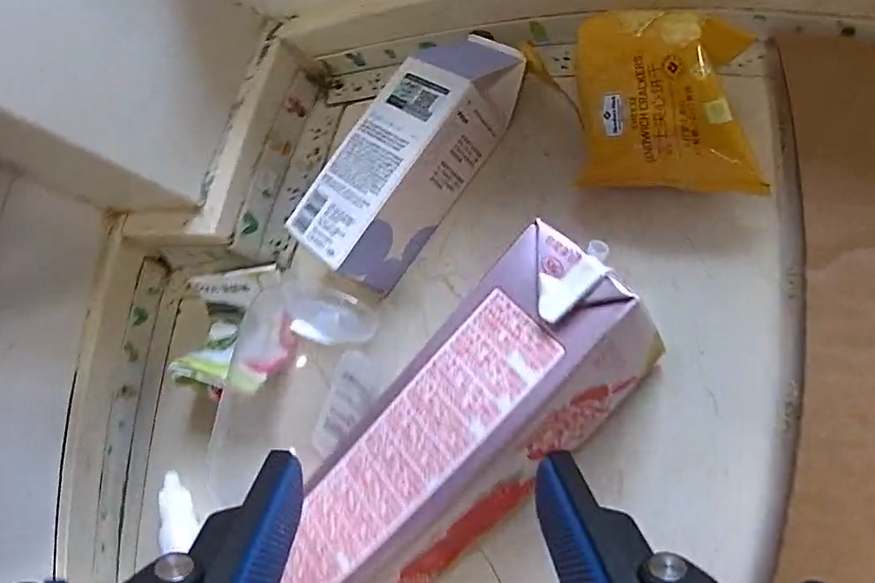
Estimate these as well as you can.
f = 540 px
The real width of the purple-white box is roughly 0.047 m.
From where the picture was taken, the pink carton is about 0.130 m away.
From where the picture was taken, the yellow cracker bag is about 0.140 m away.
